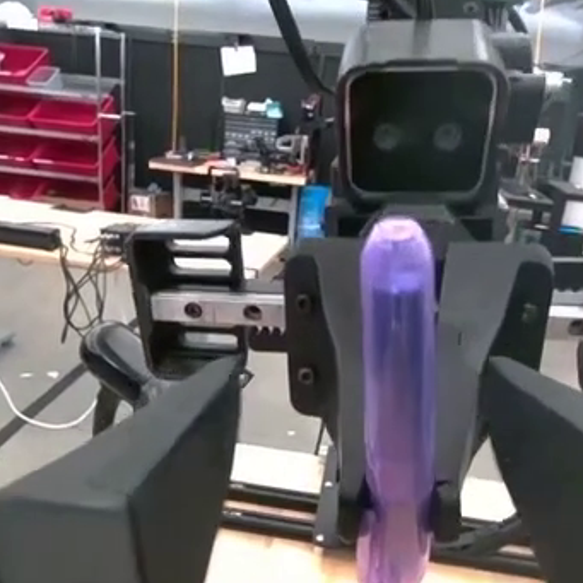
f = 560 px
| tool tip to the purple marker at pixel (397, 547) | 3.0 cm. |
